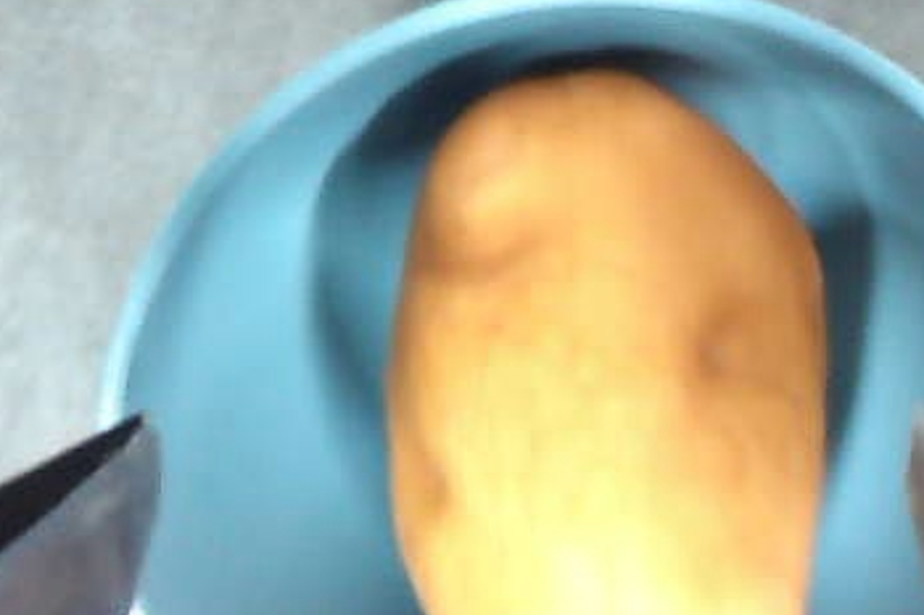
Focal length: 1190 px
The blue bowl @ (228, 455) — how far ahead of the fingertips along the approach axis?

The blue bowl lies ahead of the gripper tips, along the gripper axis, by 2.5 cm.

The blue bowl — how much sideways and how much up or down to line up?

The lateral and vertical move bringing the gripper in line with the blue bowl is 4.4 cm left and 1.7 cm down.

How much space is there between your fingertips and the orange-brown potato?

Straight-line range from the fingertips to the orange-brown potato: 0.7 cm.

